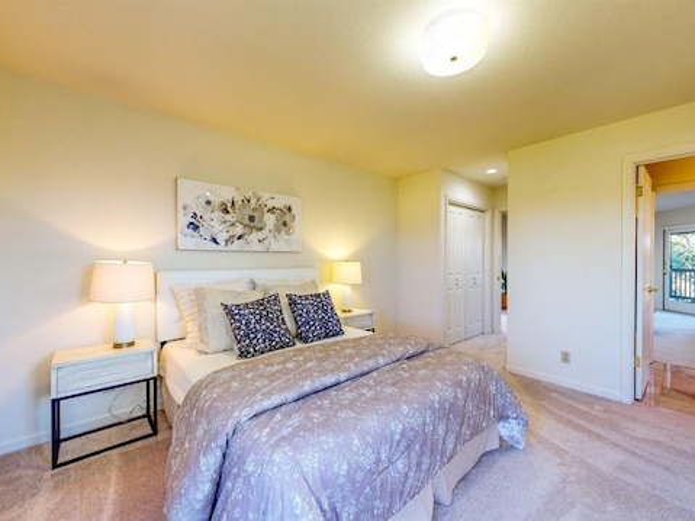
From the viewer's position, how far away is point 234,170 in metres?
3.15

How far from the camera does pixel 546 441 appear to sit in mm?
2170

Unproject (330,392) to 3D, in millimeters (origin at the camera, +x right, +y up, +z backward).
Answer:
(-76, -609, -1550)

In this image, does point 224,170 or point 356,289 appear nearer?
point 224,170

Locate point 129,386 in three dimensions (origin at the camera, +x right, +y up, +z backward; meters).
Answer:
(-1.62, -0.94, -2.57)

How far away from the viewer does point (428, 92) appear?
229 centimetres

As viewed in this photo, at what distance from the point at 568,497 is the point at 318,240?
2.95 m

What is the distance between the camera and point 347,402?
1.44 metres

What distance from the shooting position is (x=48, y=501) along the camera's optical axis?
5.77 feet

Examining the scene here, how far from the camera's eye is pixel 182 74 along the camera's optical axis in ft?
7.13

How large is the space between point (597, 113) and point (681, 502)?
2590 mm

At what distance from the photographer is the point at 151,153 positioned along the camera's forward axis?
271cm

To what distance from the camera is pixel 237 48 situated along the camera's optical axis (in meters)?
1.89

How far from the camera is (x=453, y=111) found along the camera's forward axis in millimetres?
2569

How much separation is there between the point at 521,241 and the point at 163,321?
336cm

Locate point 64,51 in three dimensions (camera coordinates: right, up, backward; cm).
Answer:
(-160, 119, -197)

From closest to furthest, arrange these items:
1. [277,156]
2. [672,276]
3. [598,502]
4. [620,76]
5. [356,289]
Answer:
[598,502] < [620,76] < [277,156] < [356,289] < [672,276]

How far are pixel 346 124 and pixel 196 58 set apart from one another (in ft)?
4.04

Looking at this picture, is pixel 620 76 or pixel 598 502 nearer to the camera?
pixel 598 502

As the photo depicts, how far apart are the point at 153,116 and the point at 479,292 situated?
4.60 meters

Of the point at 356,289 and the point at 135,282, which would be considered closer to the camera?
the point at 135,282

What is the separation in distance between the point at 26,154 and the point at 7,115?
25 cm

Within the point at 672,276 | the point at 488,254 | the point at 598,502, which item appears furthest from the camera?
the point at 672,276
